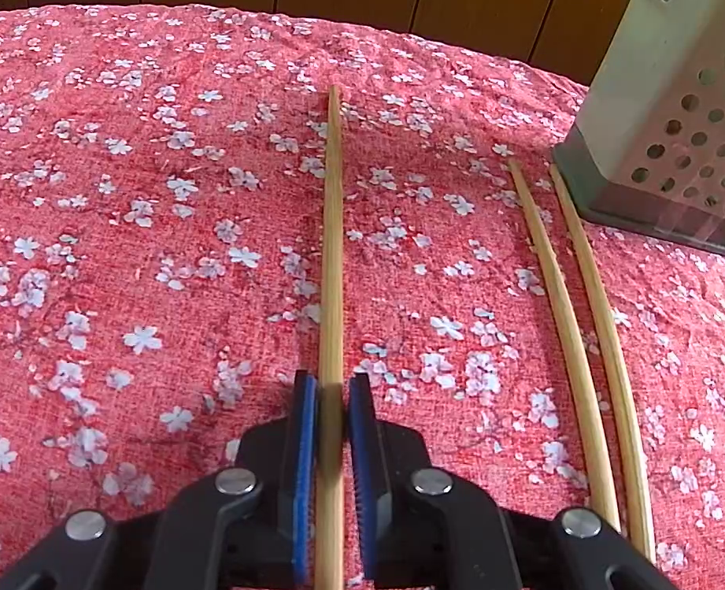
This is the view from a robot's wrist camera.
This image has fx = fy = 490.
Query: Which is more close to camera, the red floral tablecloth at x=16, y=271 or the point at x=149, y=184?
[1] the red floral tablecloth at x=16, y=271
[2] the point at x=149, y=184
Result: [1] the red floral tablecloth at x=16, y=271
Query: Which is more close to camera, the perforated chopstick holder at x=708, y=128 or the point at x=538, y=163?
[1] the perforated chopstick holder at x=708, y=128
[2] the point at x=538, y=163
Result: [1] the perforated chopstick holder at x=708, y=128
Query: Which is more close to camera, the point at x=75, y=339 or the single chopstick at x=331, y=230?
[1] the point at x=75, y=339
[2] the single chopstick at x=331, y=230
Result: [1] the point at x=75, y=339
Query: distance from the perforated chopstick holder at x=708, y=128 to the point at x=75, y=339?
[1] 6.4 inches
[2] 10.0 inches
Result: [2] 10.0 inches
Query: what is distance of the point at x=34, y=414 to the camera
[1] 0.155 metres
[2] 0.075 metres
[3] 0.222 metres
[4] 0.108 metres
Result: [4] 0.108 metres
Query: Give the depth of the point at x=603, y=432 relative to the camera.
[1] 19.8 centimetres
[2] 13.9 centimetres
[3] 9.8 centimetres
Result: [2] 13.9 centimetres
